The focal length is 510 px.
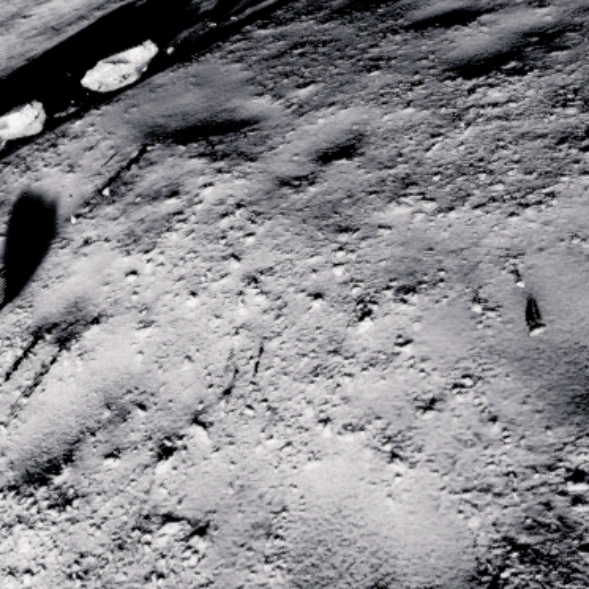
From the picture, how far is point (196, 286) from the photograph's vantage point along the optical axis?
11.1ft

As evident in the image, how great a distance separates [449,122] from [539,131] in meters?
0.62

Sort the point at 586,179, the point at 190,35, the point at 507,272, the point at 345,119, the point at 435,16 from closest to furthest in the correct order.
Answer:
the point at 507,272, the point at 586,179, the point at 345,119, the point at 435,16, the point at 190,35

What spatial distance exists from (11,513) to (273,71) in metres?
4.07

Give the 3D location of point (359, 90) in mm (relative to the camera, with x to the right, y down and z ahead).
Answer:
(539, -1582, 4199)

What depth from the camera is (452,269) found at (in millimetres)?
2662

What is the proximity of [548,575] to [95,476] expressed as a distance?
7.87 feet

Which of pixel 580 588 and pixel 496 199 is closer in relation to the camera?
pixel 580 588

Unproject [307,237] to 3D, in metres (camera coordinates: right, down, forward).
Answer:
(0.09, -0.33, 3.20)

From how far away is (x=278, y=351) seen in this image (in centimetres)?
280

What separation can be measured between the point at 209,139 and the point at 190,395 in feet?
7.64

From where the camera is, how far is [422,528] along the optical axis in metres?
1.95

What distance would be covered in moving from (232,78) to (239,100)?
0.51m

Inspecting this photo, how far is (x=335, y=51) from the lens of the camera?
4.87 metres

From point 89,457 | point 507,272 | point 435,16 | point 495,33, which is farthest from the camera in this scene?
point 435,16

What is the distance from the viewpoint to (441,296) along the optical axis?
8.42ft

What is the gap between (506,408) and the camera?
2.06 m

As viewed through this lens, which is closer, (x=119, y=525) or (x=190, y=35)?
(x=119, y=525)

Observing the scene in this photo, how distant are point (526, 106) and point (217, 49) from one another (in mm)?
3514

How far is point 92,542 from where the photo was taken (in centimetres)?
267

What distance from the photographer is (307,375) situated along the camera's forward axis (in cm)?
263

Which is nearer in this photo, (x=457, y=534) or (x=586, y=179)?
(x=457, y=534)

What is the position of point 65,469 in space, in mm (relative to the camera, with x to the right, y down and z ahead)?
(-1327, 1046, 3036)
